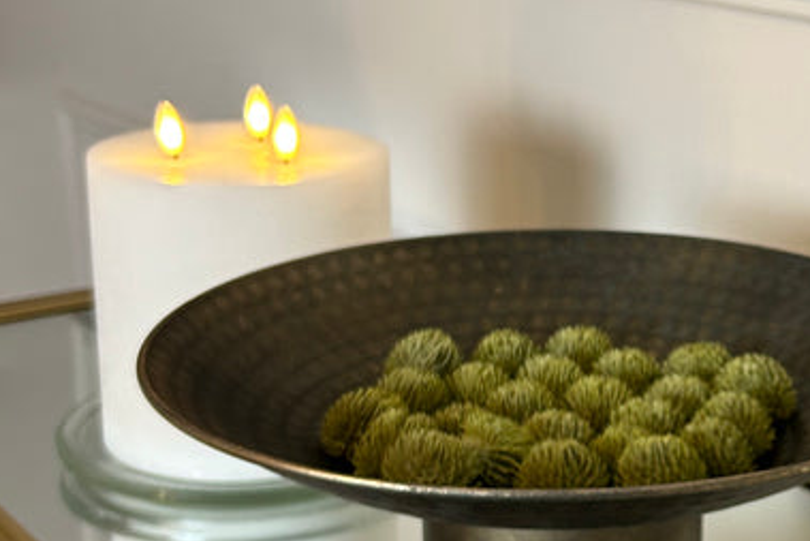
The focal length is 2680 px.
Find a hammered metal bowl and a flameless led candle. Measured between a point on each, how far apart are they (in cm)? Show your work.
Hammered metal bowl: pixel (541, 287), depth ~ 115.3 cm
Flameless led candle: pixel (212, 238), depth ~ 126.7 cm
Difference in the image plane ~ 16.6 cm
Depth difference = 126.7 - 115.3 = 11.4 cm
Distance = sqrt(difference in the image plane**2 + depth difference**2) = sqrt(16.6**2 + 11.4**2) = 20.1 cm
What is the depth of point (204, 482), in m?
1.214
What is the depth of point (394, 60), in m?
1.620
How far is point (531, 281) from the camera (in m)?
1.155
